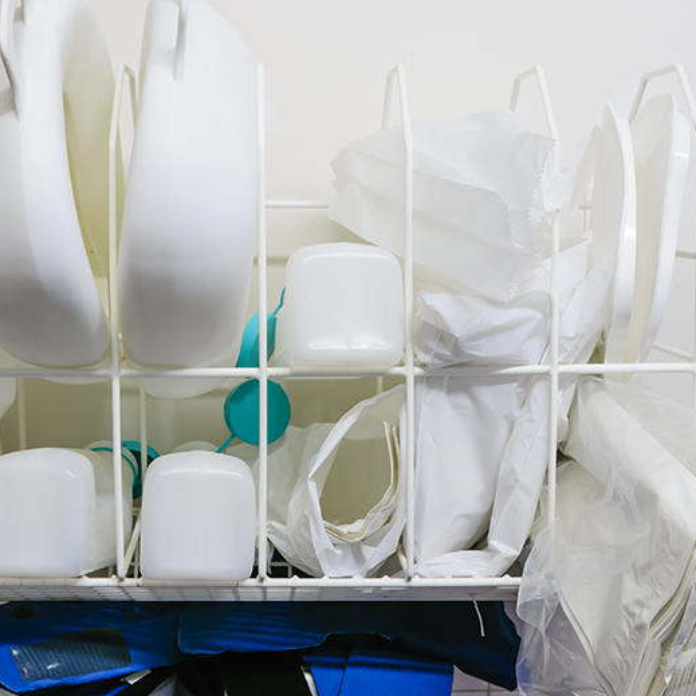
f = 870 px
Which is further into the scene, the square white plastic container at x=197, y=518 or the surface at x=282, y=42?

The surface at x=282, y=42.

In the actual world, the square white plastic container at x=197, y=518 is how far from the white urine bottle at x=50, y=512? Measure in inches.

About 4.8 inches.

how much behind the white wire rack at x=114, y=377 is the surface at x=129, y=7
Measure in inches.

About 11.2 inches.

